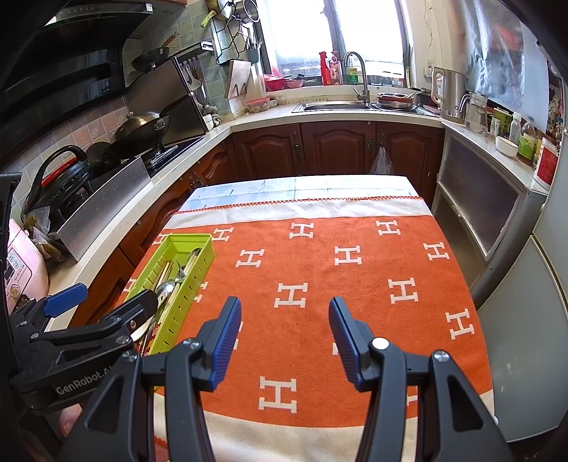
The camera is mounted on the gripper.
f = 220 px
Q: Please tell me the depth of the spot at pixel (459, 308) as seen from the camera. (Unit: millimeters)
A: 243 mm
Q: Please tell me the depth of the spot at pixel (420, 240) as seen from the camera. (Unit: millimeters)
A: 358 mm
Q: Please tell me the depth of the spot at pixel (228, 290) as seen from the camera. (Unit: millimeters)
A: 349 mm
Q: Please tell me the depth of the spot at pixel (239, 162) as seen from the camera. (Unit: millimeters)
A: 1097 mm
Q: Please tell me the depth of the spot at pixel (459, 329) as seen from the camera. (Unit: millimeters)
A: 220 mm
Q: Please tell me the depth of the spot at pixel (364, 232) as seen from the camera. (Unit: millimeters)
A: 397 mm
